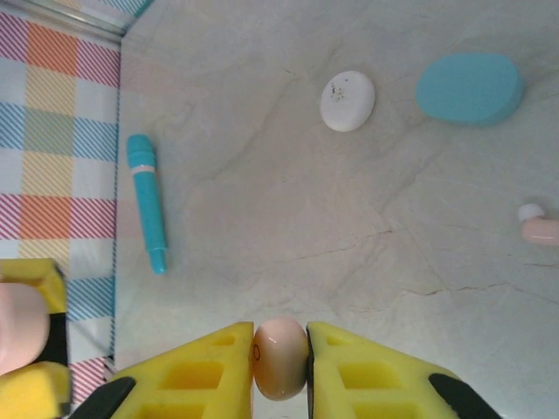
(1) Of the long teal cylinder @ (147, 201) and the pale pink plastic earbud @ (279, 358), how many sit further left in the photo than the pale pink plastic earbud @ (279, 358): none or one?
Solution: One.
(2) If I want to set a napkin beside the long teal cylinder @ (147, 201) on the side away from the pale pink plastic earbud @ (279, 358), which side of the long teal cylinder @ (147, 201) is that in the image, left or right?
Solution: Left.
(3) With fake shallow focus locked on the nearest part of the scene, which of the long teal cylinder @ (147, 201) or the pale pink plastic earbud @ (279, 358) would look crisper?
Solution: The pale pink plastic earbud.
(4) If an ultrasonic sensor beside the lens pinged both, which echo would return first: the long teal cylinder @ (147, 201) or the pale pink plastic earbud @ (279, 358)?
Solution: The pale pink plastic earbud.
